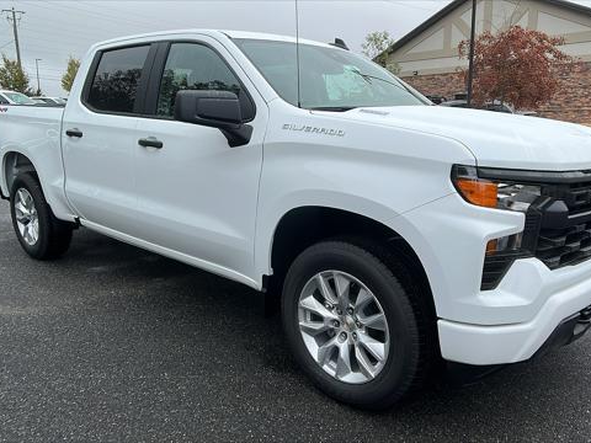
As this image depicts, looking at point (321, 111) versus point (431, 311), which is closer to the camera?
point (431, 311)

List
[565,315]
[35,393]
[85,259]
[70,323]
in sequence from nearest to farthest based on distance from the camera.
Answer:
[565,315] → [35,393] → [70,323] → [85,259]

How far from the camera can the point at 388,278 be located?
2494 mm

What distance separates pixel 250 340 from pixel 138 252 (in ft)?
7.94

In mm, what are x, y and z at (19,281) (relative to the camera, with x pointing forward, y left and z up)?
(4692, 2293, -496)

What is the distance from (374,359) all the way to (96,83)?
3102mm

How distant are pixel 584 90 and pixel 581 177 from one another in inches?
1367

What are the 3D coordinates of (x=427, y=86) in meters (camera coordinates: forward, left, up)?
(41.38, -9.80, 9.98)

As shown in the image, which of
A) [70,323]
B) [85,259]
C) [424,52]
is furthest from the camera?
[424,52]

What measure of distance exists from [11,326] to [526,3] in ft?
124

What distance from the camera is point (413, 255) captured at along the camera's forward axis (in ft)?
8.36

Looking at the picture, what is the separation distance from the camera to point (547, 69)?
28.0m

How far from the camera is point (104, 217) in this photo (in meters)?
4.23

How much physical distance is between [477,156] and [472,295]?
22.0 inches

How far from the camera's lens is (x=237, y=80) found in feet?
10.7

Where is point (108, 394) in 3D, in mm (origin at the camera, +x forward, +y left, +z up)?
(2920, 965, -895)

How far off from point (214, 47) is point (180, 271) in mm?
2248

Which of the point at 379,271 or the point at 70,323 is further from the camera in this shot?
the point at 70,323

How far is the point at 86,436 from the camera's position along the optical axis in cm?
257

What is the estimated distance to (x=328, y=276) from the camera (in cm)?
278

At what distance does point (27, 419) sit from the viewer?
2.70 m

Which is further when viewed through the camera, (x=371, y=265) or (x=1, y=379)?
(x=1, y=379)

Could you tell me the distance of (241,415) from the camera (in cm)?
274
